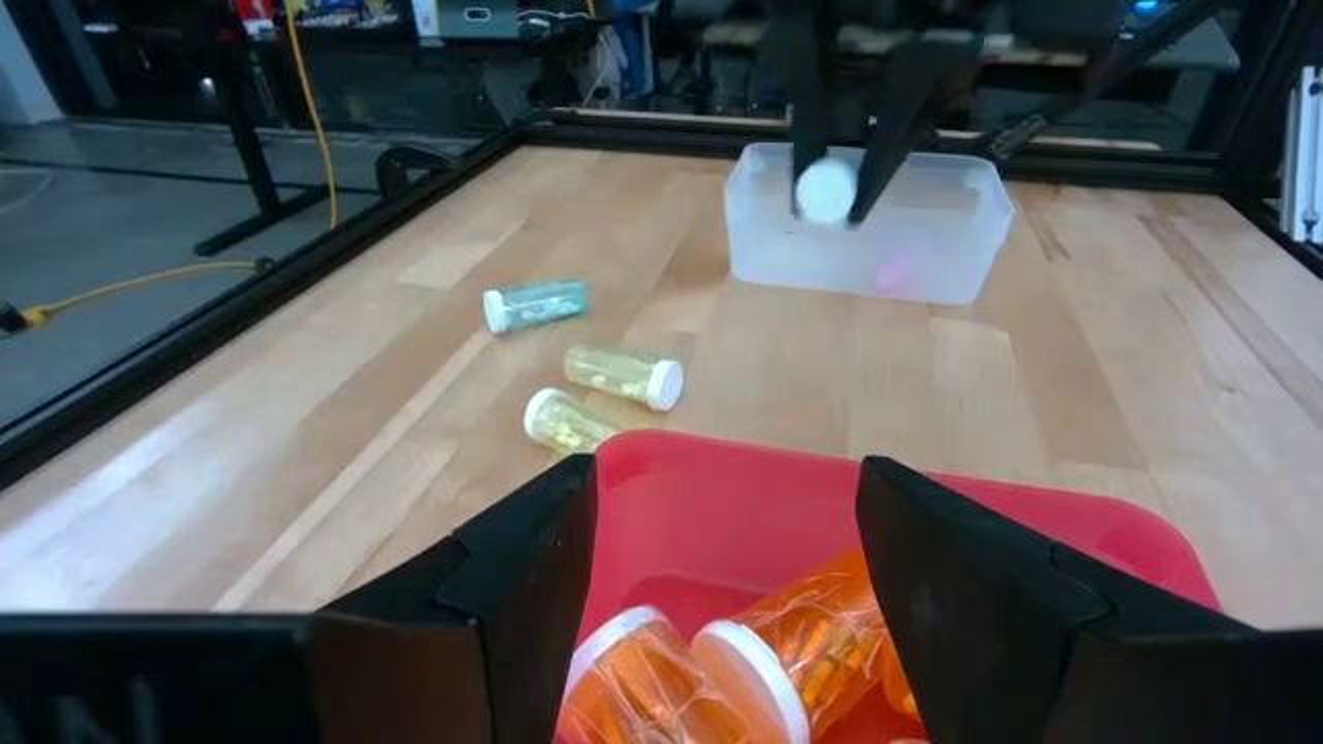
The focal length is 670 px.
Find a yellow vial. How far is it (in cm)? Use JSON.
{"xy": [631, 375], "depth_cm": 35.4}
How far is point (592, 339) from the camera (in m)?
0.416
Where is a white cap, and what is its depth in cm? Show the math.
Position in the image: (736, 660)
Edges: (734, 705), (778, 661)
Apparent span = √((778 − 734)² + (705 − 661)²) = 62 px
Physical span ≈ 1.7 cm
Depth = focal length × physical span ÷ apparent span = 670 × 1.7 ÷ 62 = 18.4 cm
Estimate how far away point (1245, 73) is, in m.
0.600
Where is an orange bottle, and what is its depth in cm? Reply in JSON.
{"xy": [641, 693], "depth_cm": 18.2}
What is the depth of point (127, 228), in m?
2.587
